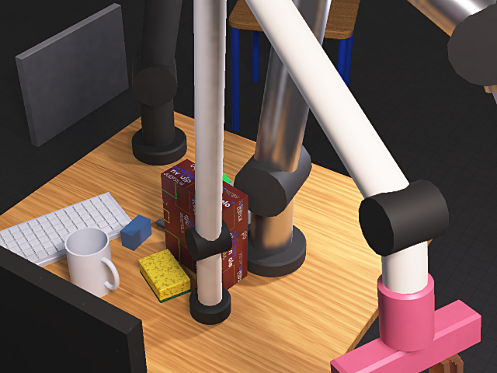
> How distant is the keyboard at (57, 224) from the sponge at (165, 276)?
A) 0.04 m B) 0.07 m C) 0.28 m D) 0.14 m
C
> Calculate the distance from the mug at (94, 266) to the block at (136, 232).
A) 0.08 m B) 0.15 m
B
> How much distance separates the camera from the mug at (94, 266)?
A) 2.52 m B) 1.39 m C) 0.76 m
B
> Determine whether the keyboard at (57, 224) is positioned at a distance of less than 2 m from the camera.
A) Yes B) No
A
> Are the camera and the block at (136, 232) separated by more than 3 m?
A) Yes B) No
B
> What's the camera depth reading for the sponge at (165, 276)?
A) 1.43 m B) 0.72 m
A
